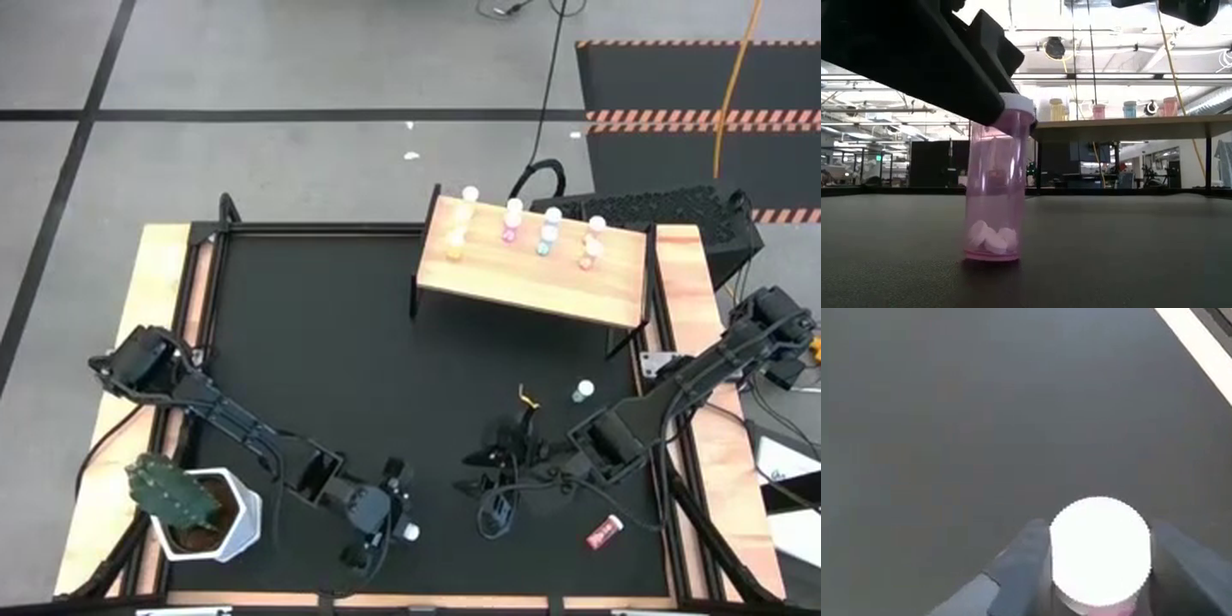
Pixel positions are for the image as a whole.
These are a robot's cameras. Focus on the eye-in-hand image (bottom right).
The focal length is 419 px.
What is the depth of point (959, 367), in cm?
20.6
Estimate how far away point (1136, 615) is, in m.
0.15
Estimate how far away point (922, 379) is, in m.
0.20
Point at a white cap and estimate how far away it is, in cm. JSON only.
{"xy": [1099, 548], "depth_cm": 10.2}
